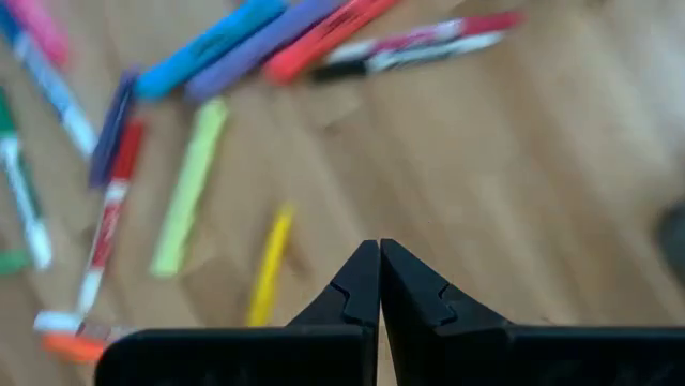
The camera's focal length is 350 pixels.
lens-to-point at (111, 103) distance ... 237 millimeters
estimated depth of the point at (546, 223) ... 251 millimeters
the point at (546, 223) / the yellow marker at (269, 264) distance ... 201 millimeters
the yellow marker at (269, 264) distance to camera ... 238 millimeters
